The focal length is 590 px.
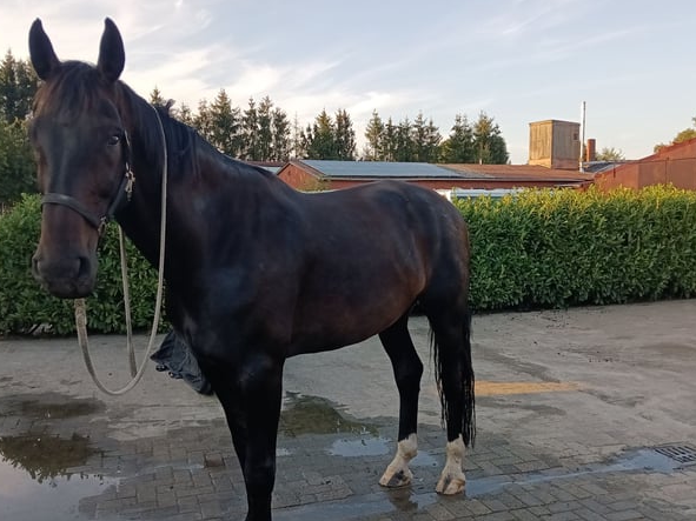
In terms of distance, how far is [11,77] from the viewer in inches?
2038

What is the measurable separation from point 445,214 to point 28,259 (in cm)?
620

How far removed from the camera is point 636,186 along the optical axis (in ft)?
77.9

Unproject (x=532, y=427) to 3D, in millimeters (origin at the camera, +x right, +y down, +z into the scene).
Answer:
(1507, 1362, 4774)

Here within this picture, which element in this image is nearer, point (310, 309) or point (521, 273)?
point (310, 309)

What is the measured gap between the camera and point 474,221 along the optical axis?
10.3 m

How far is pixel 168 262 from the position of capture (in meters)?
2.62

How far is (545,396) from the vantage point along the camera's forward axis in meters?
5.64

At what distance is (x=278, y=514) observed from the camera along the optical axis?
332 cm

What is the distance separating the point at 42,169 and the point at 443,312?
7.75ft

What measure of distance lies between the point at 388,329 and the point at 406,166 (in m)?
27.1

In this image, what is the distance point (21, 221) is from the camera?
7.91 m

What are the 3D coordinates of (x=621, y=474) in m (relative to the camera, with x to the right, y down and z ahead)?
(1.80, 1.41, 3.85)

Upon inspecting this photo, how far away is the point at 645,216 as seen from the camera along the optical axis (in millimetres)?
11260

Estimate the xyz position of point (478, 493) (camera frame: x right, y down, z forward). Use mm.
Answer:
(800, 1426, 3582)

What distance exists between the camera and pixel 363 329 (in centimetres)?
312

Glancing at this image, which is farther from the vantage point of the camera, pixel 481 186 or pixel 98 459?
pixel 481 186

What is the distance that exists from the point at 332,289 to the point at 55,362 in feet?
16.8

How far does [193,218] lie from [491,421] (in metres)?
3.38

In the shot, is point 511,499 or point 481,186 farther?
point 481,186

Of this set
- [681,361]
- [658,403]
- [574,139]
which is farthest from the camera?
[574,139]

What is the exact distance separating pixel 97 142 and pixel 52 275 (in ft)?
1.57

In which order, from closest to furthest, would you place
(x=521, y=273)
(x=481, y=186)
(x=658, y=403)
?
1. (x=658, y=403)
2. (x=521, y=273)
3. (x=481, y=186)
